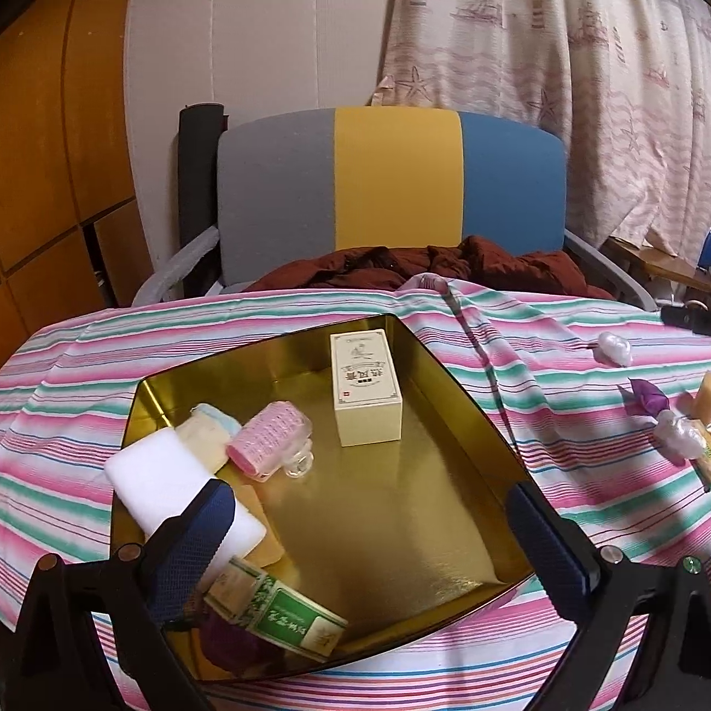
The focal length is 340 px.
1. To put the cloth at x=487, y=361 where the white sponge is, should it go right or left in the photo?
left
2. Is the width of the cream box at x=366, y=391 too great for fingers that open to 0.02 meters?
yes
3. In this image, would the cream box at x=366, y=391 be right or left of the cloth at x=487, y=361?
left
